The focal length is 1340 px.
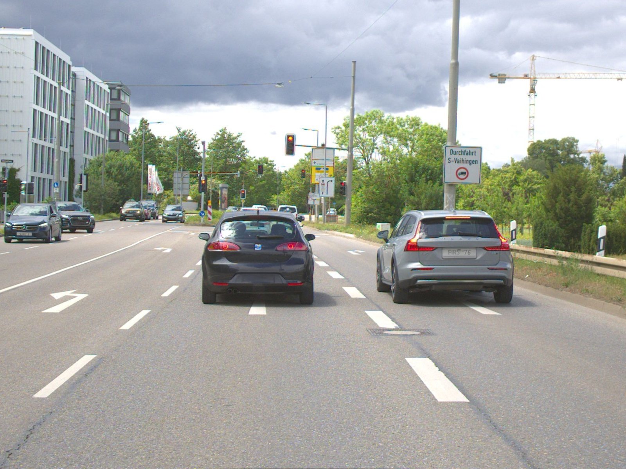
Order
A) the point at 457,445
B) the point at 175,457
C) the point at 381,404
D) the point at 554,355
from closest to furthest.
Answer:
the point at 175,457, the point at 457,445, the point at 381,404, the point at 554,355

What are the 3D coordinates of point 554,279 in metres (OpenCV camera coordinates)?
(4.35, 0.80, 24.20)

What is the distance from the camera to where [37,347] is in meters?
14.2

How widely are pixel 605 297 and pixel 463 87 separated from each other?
2487 cm

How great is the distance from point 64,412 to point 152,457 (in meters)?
2.00

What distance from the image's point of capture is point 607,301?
19.8 meters

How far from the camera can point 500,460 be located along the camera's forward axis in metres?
8.18

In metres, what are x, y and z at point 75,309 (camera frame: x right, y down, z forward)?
(-3.38, 1.06, 19.05)

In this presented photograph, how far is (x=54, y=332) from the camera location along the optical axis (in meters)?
16.0

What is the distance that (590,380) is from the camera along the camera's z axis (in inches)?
468

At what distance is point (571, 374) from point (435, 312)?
7.22 metres

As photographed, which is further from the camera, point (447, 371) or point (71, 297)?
point (71, 297)

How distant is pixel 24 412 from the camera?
988cm

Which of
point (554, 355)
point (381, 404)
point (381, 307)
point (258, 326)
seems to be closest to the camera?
point (381, 404)

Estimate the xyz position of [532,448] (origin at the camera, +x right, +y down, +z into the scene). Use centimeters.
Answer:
(140, 136, 858)

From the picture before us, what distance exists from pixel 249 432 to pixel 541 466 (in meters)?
2.08

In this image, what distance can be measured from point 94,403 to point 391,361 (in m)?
3.77

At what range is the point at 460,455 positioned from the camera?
8.34m

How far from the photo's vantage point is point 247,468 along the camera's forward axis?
7.93 m

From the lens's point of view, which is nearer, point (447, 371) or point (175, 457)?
point (175, 457)

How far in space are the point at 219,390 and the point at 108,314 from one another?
7876 millimetres

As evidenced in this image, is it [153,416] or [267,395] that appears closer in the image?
[153,416]

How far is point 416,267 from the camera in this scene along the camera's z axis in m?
20.0
